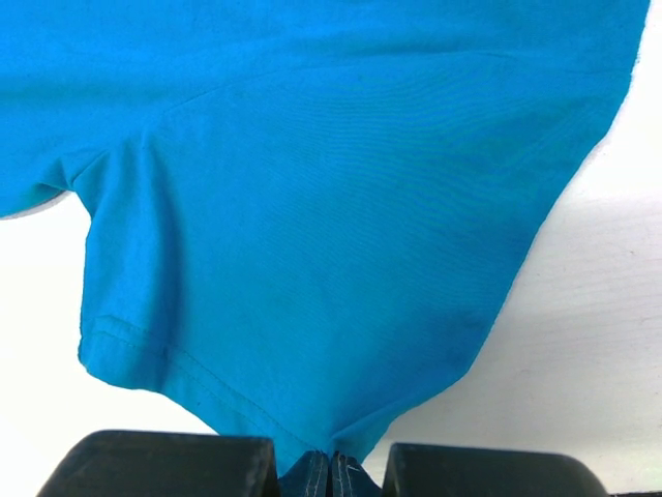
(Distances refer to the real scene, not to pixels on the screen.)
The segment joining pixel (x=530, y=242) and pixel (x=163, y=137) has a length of 5.4 in.
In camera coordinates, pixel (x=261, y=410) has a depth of 6.3 in.
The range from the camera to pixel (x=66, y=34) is 6.2 in.
